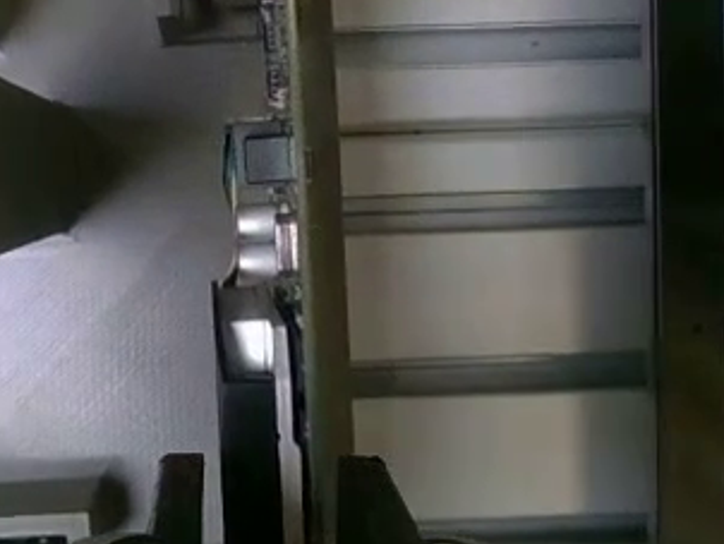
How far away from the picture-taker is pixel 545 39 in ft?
0.754

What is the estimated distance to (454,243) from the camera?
231 millimetres

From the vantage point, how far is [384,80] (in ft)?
0.737

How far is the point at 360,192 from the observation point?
0.226 meters

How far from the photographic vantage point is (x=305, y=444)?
0.495 ft

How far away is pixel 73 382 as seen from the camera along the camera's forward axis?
0.702ft

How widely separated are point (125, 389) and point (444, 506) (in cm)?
8.1

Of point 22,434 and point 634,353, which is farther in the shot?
point 634,353

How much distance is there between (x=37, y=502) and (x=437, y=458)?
9.4 cm

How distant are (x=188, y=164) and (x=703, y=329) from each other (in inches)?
4.69

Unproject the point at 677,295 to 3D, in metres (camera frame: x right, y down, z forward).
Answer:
(0.067, 0.005, 0.220)

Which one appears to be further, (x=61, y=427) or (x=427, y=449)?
(x=427, y=449)

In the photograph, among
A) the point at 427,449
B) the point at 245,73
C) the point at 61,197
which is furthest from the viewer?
the point at 427,449

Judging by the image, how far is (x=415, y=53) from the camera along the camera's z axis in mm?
225

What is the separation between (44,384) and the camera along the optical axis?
0.213m

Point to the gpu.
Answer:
[315,212]

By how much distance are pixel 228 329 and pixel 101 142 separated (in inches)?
3.22

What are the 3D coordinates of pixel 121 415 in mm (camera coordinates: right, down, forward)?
(-56, 33, 217)
